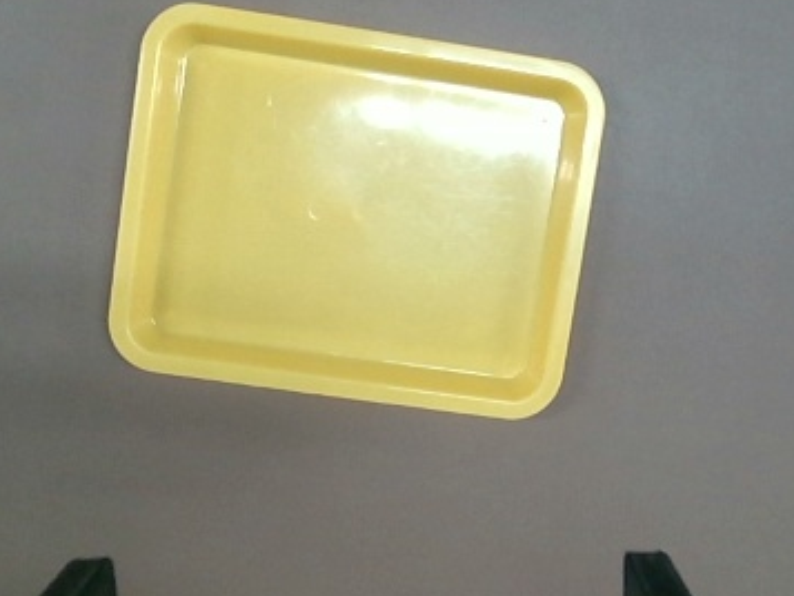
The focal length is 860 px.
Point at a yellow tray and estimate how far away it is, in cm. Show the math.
Position in the image: (356, 207)
Endpoints: (126, 181), (584, 244)
Apparent span = sqrt((584 - 126)**2 + (244 - 181)**2) = 462 px
True span ~ 33.1 cm
Distance from the camera = focal length * true span / apparent span = 860 * 33.1 / 462 = 61.6 cm
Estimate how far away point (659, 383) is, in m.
0.664
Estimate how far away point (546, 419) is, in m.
0.662
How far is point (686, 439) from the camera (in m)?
0.668
